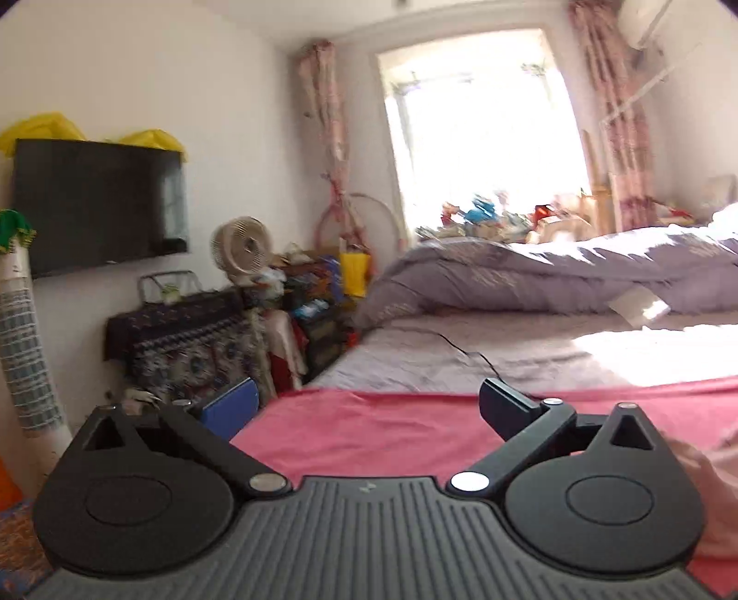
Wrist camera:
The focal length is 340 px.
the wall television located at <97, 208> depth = 1.00 m
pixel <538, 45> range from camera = 2.16 m
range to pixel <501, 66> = 2.54 m
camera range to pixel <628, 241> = 0.95 m
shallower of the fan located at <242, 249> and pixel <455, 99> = the fan located at <242, 249>
